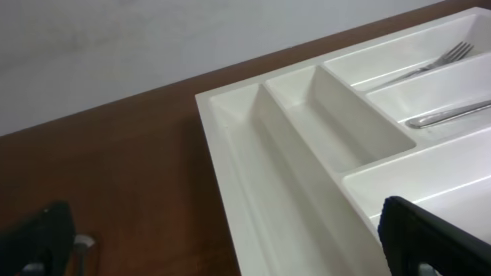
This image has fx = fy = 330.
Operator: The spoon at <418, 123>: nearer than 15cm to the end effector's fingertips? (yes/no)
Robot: No.
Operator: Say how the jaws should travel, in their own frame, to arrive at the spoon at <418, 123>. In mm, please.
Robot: Move the gripper 215mm to the right, 112mm down and 247mm forward.
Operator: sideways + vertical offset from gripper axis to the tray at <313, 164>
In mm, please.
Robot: Aligning the claw with the tray at <313, 164> in the tool frame takes 76mm to the right and 107mm down.
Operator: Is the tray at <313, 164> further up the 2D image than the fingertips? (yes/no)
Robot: Yes.
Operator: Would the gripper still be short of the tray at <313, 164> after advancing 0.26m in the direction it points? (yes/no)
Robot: No.
